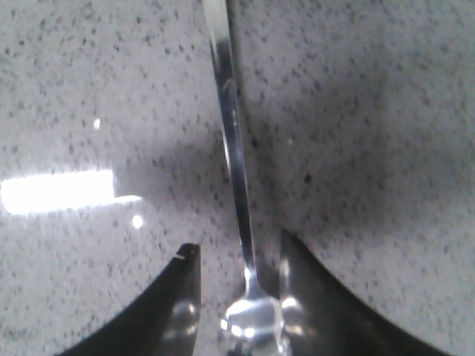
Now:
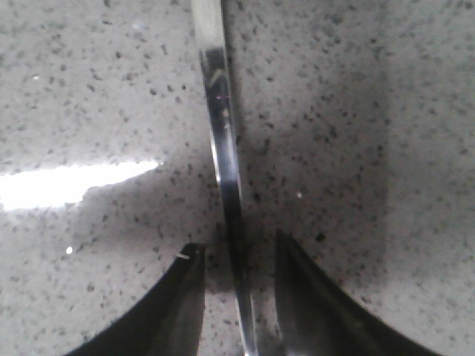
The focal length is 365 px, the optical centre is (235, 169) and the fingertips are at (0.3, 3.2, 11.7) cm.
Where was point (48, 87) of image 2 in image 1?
[81, 48]
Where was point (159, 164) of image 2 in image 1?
[173, 114]
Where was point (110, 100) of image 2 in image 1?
[132, 58]
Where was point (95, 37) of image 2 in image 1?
[120, 5]
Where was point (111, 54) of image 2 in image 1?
[133, 19]
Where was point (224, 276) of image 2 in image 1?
[228, 214]
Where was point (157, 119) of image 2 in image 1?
[171, 75]
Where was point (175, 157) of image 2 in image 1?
[186, 108]
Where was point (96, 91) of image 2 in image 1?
[121, 51]
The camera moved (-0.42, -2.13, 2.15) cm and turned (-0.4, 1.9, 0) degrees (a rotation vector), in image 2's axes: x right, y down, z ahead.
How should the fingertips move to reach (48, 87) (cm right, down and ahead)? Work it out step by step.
In image 1: (81, 48)
Lens distortion: small
With the camera's turn undone = (81, 48) rotated by (0.4, -1.9, 0) degrees = (66, 43)
Disparity in y = 43 − 87 = -44 px
Pixels from centre = 43 − 169 = -126 px
Depth = (focal length × move down − pixels from centre × move ahead) / disparity = (365 × (-2.13) − (-126) × 2.15) / (-44) = (-777.45 − (-270.9)) / (-44) = -506.55 / (-44) = 11.5 cm
Right of the camera = (x − centre x) × depth / focal length = (48 − 235) × 11.5 / 365 = -5.9 cm
Down from the camera = (y − centre y) × depth / focal length = (87 − 169) × 11.5 / 365 = -2.6 cm
From the fingertips = (right, down, depth) − fingertips = (-5.9, -2.6, 11.5) − (0.3, 3.2, 11.7) = (-6.2, -5.8, -0.2) cm
Would closing now pinch that exact spot? no
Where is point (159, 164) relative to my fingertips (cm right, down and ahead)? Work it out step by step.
In image 1: (173, 114)
Lens distortion: small
With the camera's turn undone = (173, 114) rotated by (0.4, -1.9, 0) degrees = (160, 111)
Disparity in y = 111 − 164 = -53 px
Pixels from centre = 111 − 169 = -58 px
Depth = (focal length × move down − pixels from centre × move ahead) / disparity = (365 × (-2.13) − (-58) × 2.15) / (-53) = (-777.45 − (-124.7)) / (-53) = -652.75 / (-53) = 12.3 cm
Right of the camera = (x − centre x) × depth / focal length = (159 − 235) × 12.3 / 365 = -2.6 cm
Down from the camera = (y − centre y) × depth / focal length = (164 − 169) × 12.3 / 365 = -0.2 cm
From the fingertips = (right, down, depth) − fingertips = (-2.6, -0.2, 12.3) − (0.3, 3.2, 11.7) = (-2.9, -3.4, 0.6) cm
Would closing now pinch that exact spot? no
